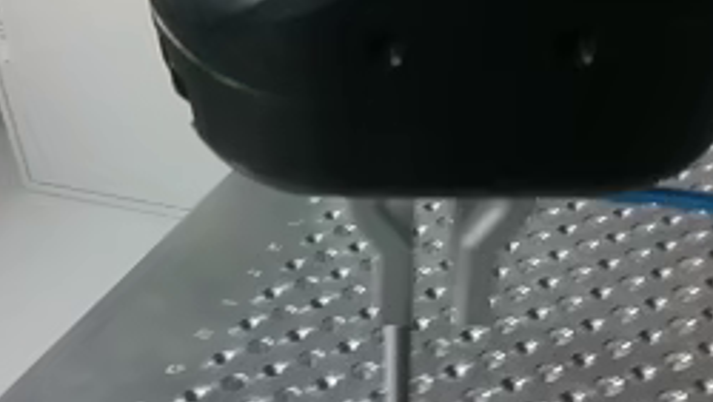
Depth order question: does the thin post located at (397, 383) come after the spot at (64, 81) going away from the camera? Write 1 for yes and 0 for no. 0
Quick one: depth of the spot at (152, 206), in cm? Close to 171.6 centimeters.
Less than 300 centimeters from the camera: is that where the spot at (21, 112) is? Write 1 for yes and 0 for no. 1
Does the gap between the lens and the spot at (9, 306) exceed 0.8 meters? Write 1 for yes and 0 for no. 1
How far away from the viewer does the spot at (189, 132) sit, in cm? The spot at (189, 132) sits about 158.7 centimeters away.
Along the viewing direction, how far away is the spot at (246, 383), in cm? 29.6 centimeters or so.
